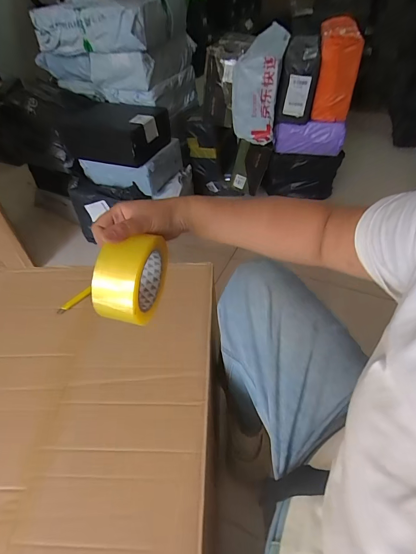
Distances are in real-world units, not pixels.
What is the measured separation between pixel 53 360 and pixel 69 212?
102.4 cm

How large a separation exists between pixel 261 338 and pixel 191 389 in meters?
0.17

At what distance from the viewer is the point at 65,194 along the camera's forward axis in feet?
4.92

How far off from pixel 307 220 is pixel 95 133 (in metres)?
1.03

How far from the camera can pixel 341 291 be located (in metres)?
0.69

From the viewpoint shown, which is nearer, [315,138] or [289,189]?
[315,138]

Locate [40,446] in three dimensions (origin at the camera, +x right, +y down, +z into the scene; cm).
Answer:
(-27.2, 27.7, 53.9)

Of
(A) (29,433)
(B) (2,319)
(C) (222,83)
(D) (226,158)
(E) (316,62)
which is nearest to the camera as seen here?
(A) (29,433)

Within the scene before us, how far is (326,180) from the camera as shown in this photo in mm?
1500

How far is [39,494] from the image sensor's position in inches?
19.32

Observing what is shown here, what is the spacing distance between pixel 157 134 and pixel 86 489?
1.14m

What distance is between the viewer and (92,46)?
1.25 m

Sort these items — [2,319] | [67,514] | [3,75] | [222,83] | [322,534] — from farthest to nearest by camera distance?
[3,75] → [222,83] → [2,319] → [67,514] → [322,534]

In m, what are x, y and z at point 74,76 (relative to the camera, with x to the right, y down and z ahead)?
(-0.568, -0.856, 1.413)

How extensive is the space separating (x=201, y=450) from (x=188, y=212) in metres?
0.37

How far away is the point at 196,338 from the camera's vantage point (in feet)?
2.24

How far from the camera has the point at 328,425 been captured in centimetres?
43.7

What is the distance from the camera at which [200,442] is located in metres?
0.53

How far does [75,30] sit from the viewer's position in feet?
4.07

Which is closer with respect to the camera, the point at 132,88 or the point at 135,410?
the point at 135,410

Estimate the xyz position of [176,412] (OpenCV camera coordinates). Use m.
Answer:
(-0.053, 0.229, 0.562)

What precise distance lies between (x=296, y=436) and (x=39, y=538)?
38.0 centimetres
